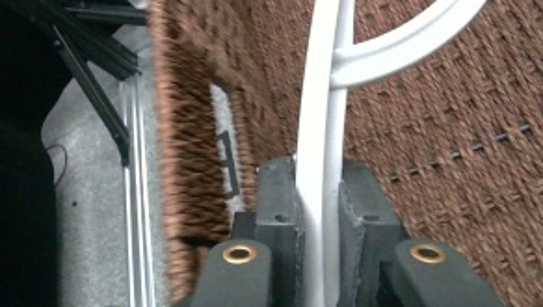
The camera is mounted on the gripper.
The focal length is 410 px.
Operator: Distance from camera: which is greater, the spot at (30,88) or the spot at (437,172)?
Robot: spot at (30,88)
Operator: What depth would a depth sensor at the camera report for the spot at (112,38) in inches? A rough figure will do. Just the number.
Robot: 50
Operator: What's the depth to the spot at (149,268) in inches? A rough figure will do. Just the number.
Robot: 41
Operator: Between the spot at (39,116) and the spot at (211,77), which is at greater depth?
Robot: spot at (39,116)
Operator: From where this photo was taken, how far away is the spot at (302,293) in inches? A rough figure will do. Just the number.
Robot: 3
